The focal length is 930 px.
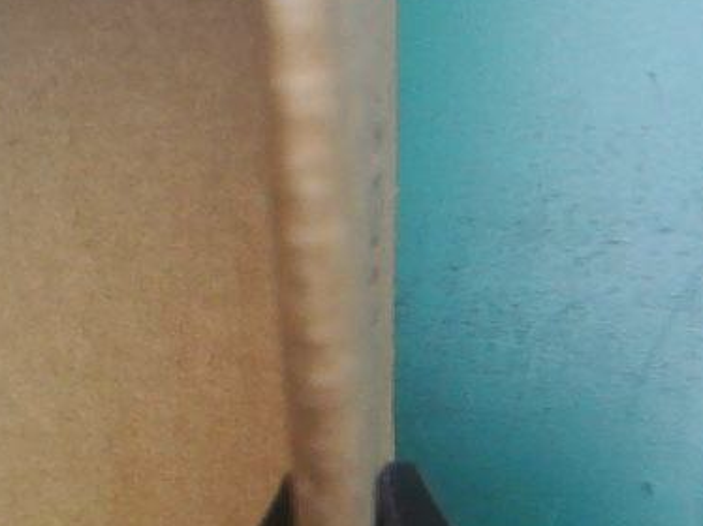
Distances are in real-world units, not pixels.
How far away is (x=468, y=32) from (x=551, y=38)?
39 mm

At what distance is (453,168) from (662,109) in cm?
9.1

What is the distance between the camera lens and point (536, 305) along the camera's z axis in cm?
38.8

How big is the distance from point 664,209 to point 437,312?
0.10m

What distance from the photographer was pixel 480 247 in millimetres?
404

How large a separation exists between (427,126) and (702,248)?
5.20 inches

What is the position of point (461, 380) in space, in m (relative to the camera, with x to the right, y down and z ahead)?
(0.046, 0.049, 0.389)

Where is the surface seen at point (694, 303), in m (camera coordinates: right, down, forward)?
(0.135, 0.016, 0.368)

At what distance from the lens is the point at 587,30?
0.42 meters

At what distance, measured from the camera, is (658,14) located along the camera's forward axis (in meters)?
0.41

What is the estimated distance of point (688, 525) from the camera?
343mm

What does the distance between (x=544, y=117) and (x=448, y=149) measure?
1.74 inches

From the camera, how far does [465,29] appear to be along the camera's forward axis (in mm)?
440

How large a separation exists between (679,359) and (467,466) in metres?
0.09

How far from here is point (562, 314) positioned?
383 mm

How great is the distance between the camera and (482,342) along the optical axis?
391mm

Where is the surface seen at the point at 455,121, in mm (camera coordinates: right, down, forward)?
(48, -65, 427)

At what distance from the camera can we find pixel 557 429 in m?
0.37
